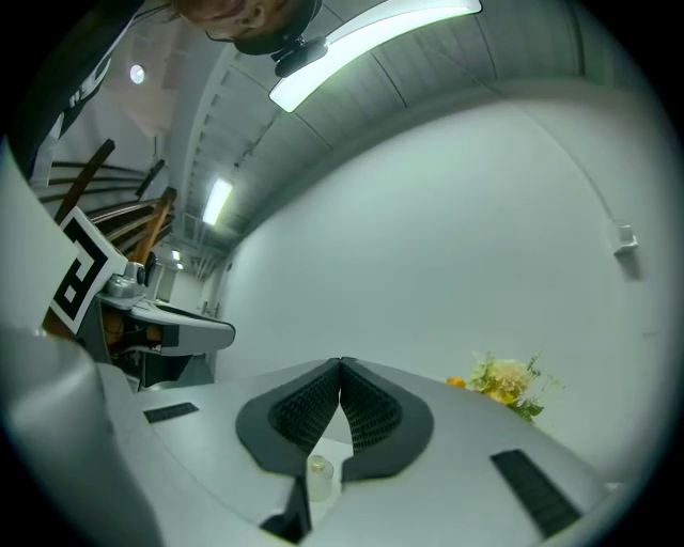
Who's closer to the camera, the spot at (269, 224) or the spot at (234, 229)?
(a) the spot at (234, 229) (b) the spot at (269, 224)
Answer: b
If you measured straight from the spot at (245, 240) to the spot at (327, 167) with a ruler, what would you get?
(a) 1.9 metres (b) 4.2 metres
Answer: a
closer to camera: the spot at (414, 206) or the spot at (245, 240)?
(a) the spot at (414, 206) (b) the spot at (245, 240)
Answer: a
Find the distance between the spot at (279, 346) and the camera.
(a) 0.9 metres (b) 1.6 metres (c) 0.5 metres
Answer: a
